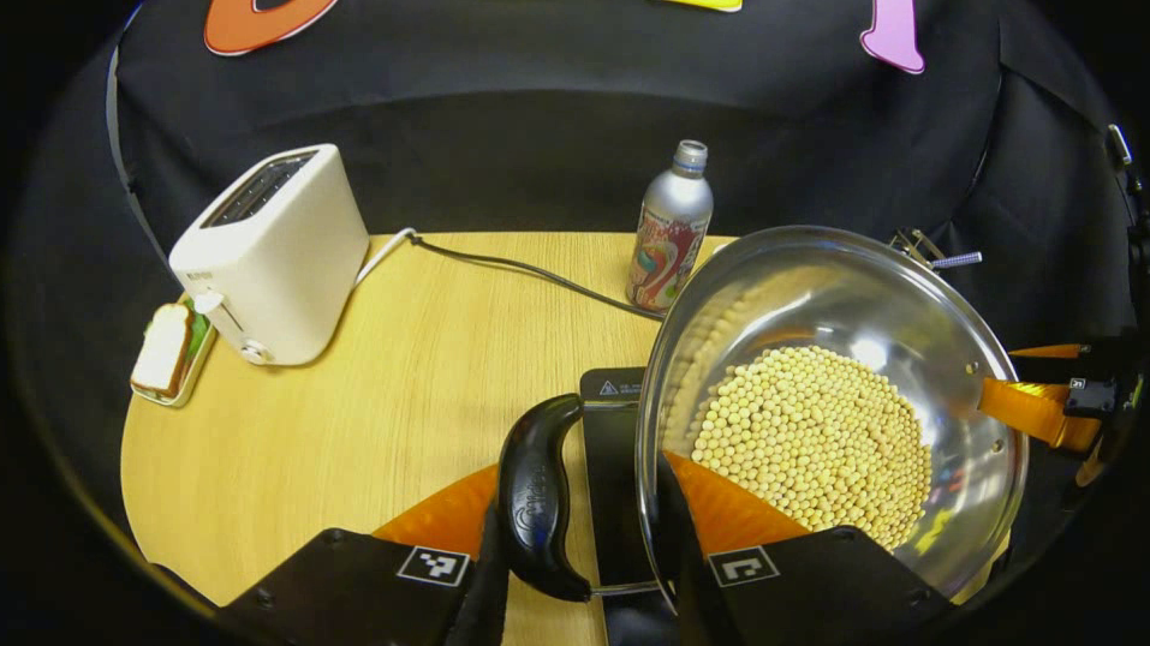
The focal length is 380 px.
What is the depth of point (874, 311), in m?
0.208
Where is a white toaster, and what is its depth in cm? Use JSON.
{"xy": [274, 231], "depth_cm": 21.2}
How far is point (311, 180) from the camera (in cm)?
25.8
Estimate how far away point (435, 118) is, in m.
0.459
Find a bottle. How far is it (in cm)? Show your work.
Pixel: (675, 207)
Edges: (640, 217), (704, 233)
Span in the image = √((704 - 640)² + (233 - 217)²) = 66 px
Actual span ≈ 5.7 cm
Depth = focal length · actual span / span in the image = 380 · 5.7 / 66 = 32.8 cm
